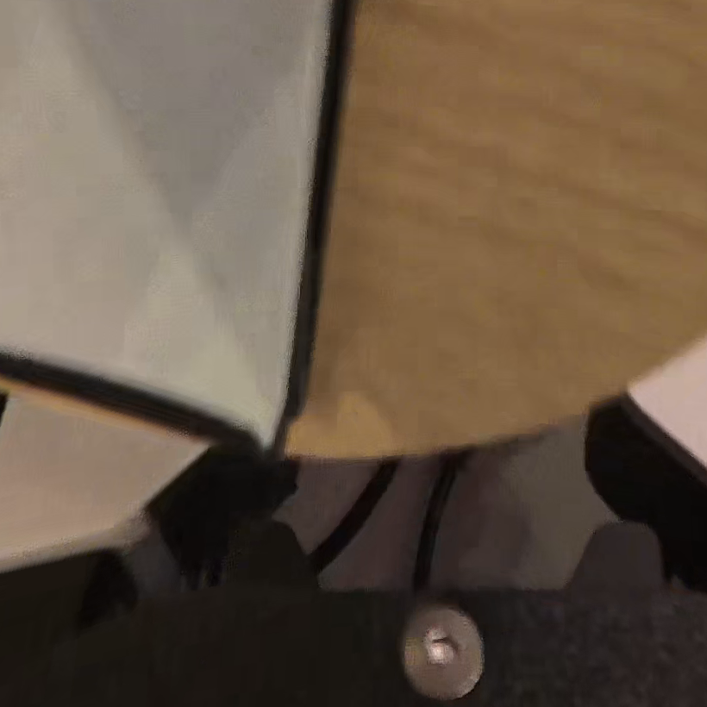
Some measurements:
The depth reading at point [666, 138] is two centimetres.
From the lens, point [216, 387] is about five centimetres away.
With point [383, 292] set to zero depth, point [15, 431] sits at four centimetres.
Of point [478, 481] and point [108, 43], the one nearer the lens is point [108, 43].
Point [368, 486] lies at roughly fourteen centimetres from the camera.
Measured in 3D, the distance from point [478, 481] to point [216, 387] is eleven centimetres.
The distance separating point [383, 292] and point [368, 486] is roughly eleven centimetres.
